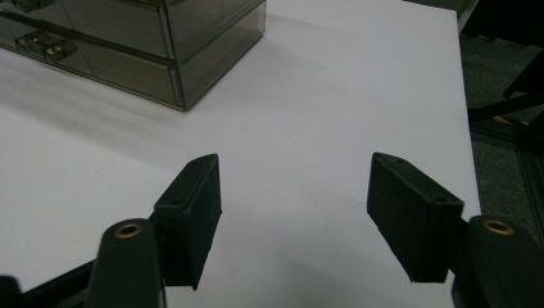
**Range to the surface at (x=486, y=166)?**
105.8 centimeters

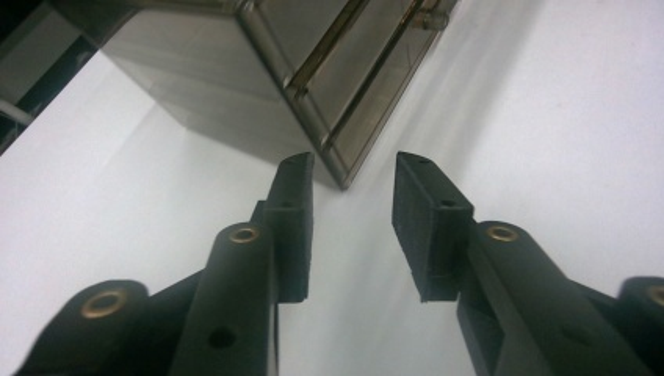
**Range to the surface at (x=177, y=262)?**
18.5 centimeters

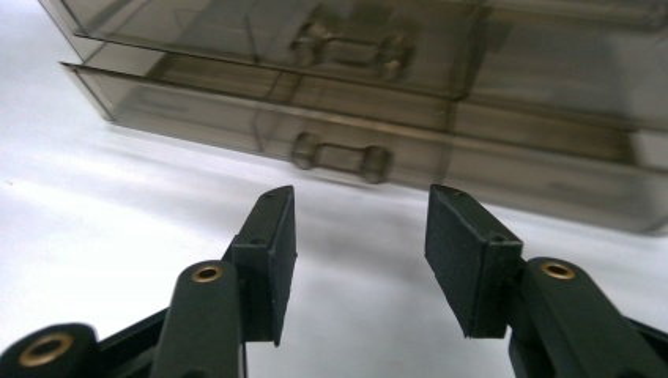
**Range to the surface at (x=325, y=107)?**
12.7 centimeters

